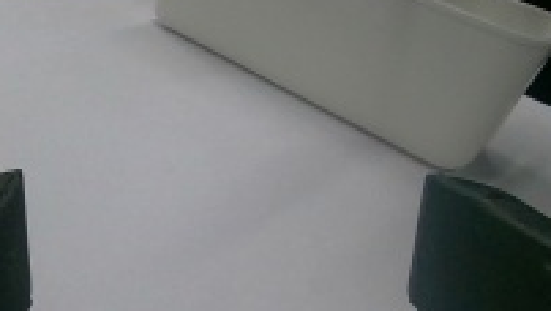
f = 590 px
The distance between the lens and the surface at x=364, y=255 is 298 mm.
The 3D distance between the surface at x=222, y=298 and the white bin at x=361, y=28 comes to 222 mm.
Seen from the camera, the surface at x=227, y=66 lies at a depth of 448 mm.
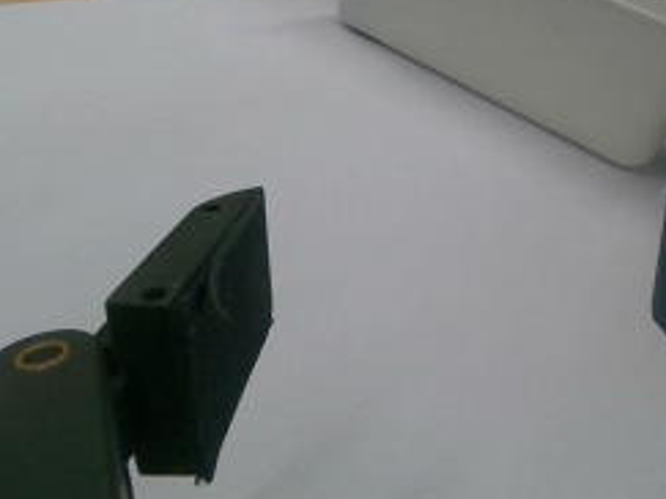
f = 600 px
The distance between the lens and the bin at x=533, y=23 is 358 mm.
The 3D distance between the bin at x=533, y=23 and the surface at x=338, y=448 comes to 293 mm.
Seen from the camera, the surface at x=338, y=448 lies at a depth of 189 mm.
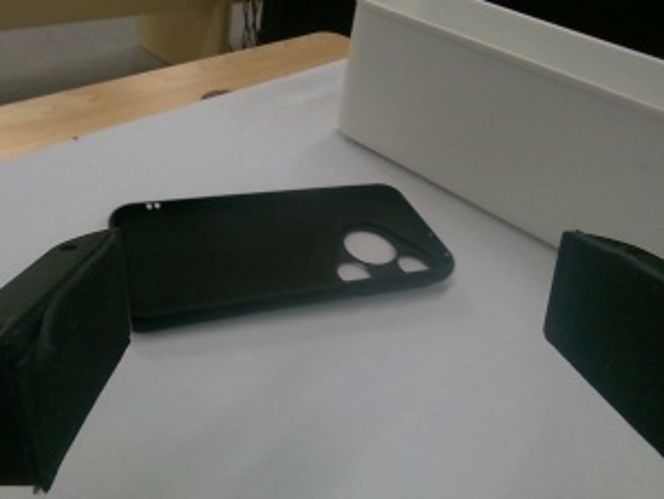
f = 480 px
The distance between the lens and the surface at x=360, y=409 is 191 mm.
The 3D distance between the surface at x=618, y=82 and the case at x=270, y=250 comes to 243 mm.
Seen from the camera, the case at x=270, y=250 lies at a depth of 243 mm.
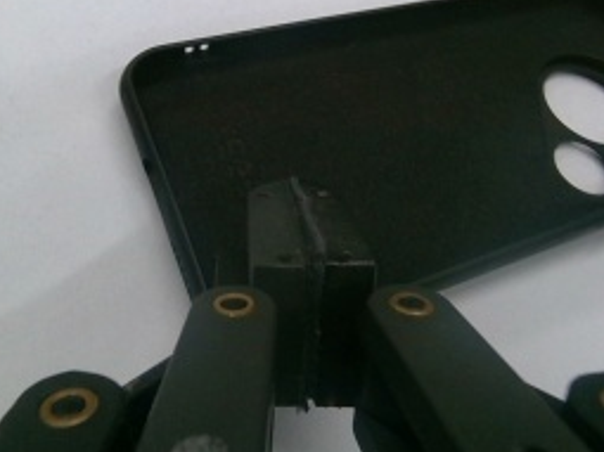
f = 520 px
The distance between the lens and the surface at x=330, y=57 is 150 mm.
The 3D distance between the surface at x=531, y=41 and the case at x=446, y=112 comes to 49 mm.
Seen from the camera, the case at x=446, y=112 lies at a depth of 150 mm.
